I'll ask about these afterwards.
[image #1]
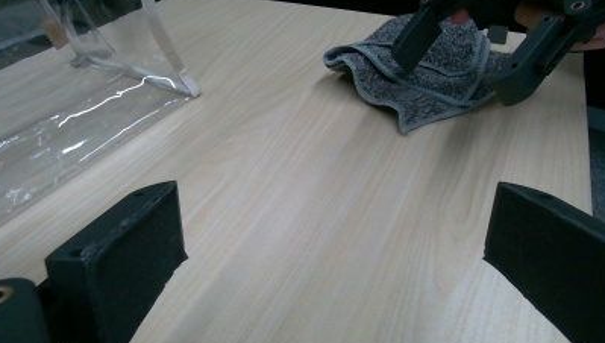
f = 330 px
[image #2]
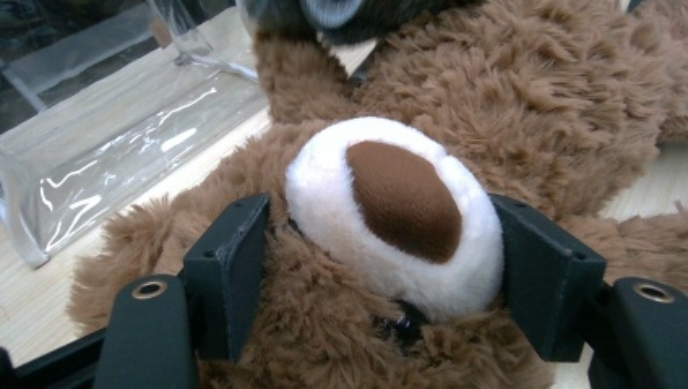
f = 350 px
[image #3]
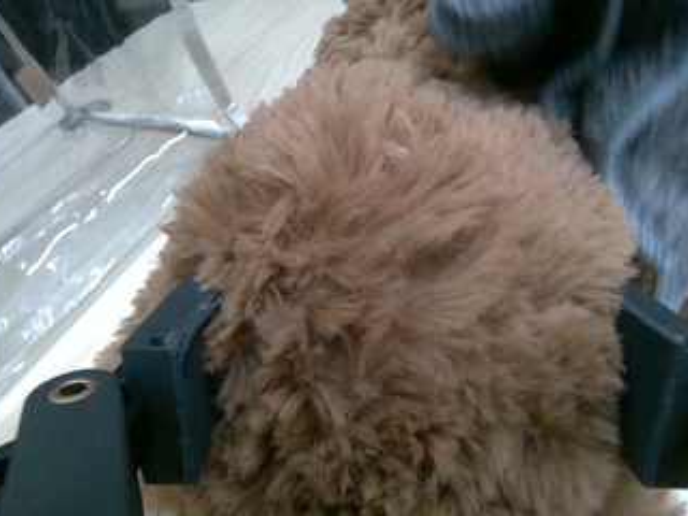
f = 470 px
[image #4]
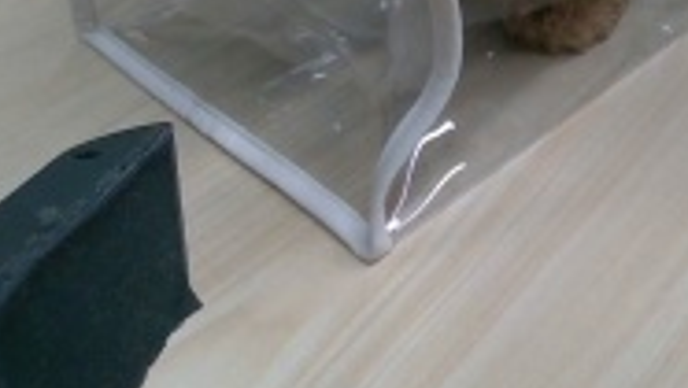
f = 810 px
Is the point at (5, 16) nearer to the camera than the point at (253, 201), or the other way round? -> point at (253, 201)
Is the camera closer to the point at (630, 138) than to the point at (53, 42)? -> yes
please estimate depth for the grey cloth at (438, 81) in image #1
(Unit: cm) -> 29.1
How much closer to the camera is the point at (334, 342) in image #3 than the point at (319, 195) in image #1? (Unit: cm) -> 15.6
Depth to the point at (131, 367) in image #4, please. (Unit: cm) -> 8.8
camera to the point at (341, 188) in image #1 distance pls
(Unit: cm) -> 22.9
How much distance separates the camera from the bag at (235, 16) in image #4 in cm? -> 39.9
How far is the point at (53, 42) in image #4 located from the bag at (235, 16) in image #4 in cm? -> 8.4
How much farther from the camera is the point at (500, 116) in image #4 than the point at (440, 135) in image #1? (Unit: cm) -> 7.0
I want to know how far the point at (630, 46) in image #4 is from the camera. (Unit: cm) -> 36.0
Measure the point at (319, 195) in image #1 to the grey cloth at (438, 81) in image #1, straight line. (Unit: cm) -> 16.0
